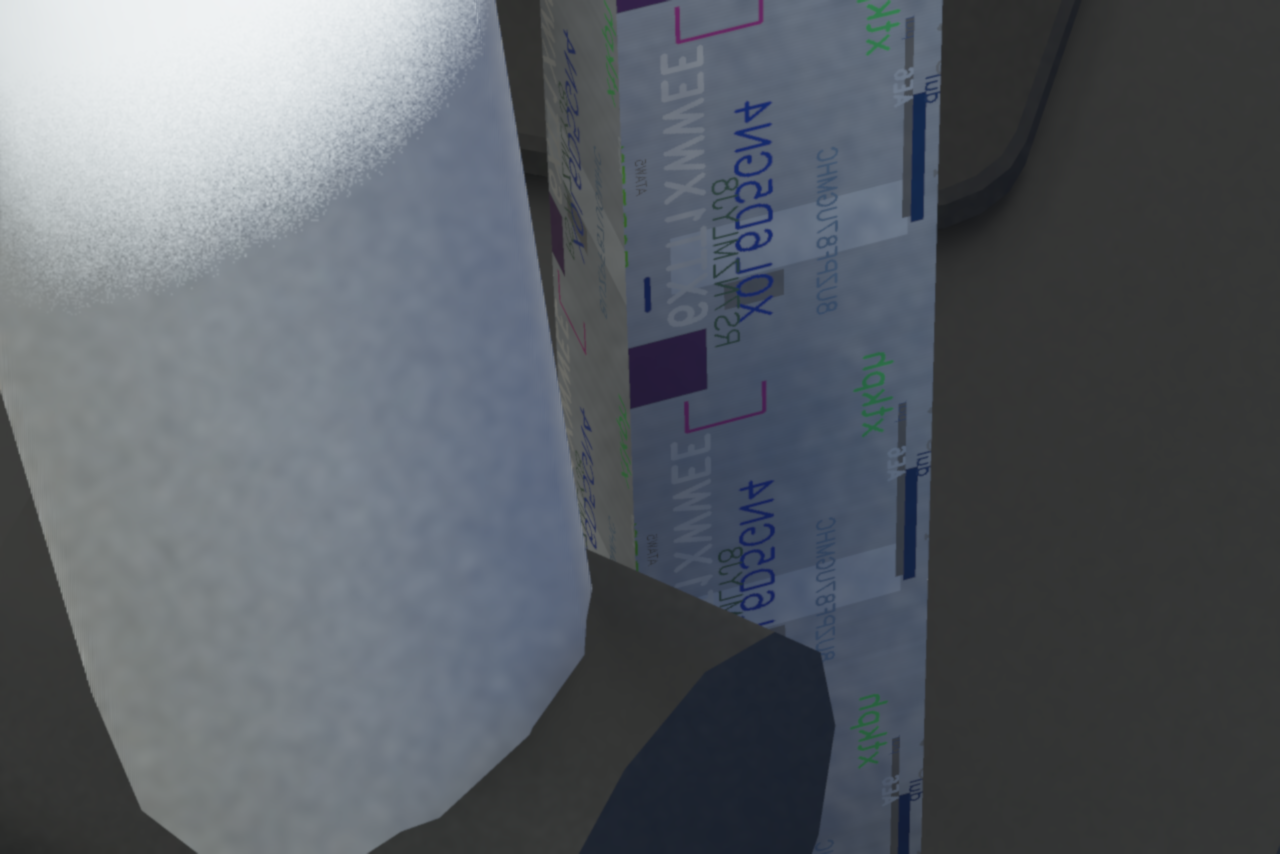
Of the surface at (1054, 340) and the surface at (903, 194), the one in front from the camera's view is the surface at (903, 194).
The surface at (0, 523) is at a depth of 89.5 cm.
Relative to the camera, the surface at (684, 471) sits at a depth of 75.4 cm.
The range from the camera to the surface at (1046, 83) is 96.0 cm.
The surface at (692, 269) is at a depth of 72.5 cm.
distance from the surface at (843, 515) to the surface at (1054, 340) is roughly 15.9 cm
